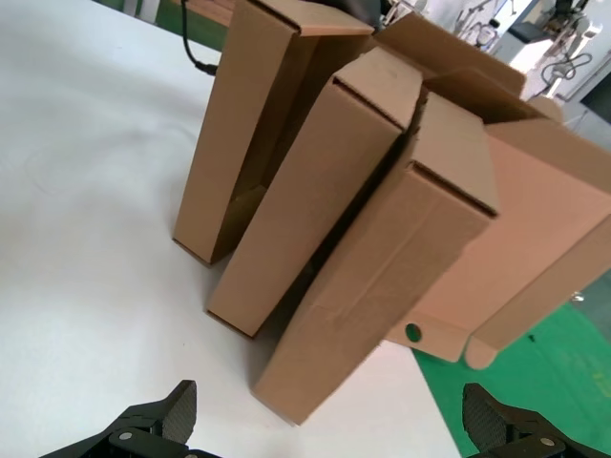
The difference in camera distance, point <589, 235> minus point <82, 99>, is -3 in.
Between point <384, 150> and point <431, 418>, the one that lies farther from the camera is point <431, 418>.
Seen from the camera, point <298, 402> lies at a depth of 11 in.
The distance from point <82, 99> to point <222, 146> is 11 in.
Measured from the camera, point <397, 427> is 14 in away.
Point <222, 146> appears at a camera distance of 12 in.
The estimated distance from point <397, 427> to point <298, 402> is 5 in.
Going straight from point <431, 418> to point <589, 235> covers 10 in.
